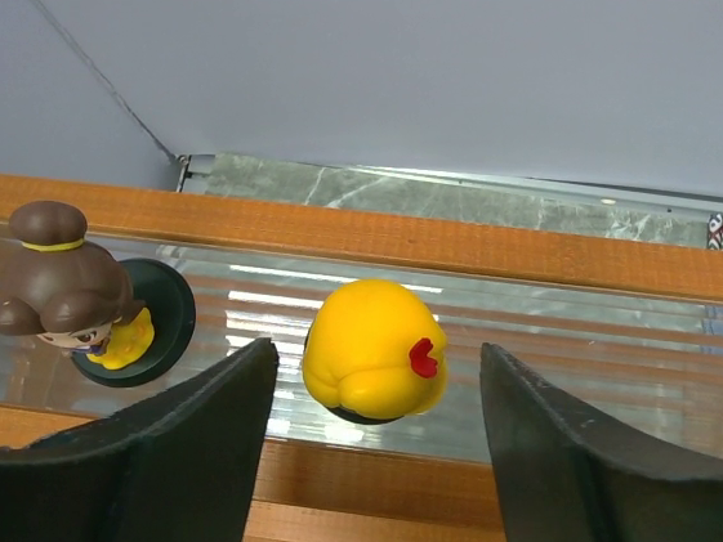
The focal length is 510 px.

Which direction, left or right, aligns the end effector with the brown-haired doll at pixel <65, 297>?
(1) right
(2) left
(2) left
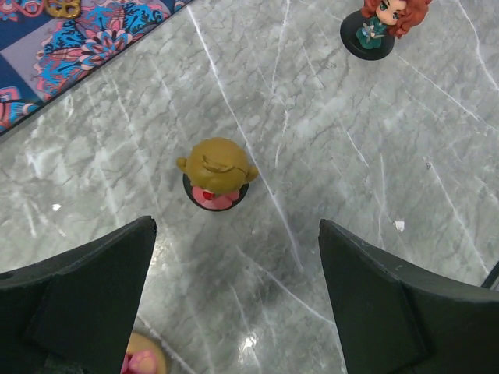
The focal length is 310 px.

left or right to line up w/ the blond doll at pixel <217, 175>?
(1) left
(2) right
(1) left
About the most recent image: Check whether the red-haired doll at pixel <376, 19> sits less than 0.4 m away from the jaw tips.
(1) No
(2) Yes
(2) Yes
